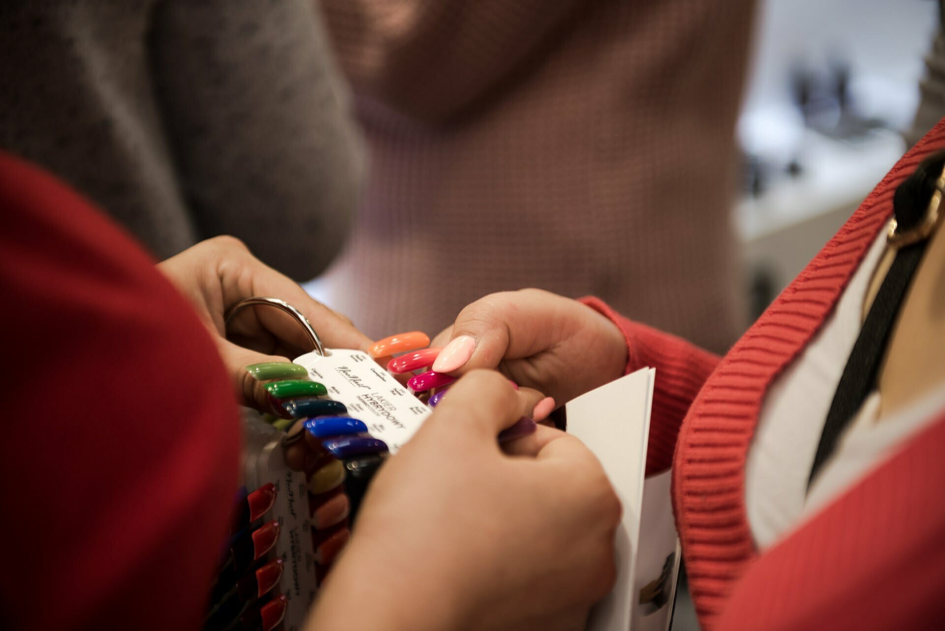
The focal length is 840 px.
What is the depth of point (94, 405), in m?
0.266
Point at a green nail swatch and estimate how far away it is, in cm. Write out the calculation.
Pixel: (276, 370)
Endpoints: (246, 370), (307, 371)
Size in the image = √((307 - 246)² + (371 - 370)²) = 61 px
Real size ≈ 2.9 cm
Depth = focal length × real size / size in the image = 840 × 2.9 / 61 = 39.9 cm
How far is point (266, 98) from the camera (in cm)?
58.2
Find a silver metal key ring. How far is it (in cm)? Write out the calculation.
Pixel: (283, 309)
Endpoints: (241, 300), (324, 346)
Size in the image = √((324 - 241)² + (346 - 300)²) = 95 px
Real size ≈ 5.1 cm
Depth = focal length × real size / size in the image = 840 × 5.1 / 95 = 45.1 cm
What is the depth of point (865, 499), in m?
0.267
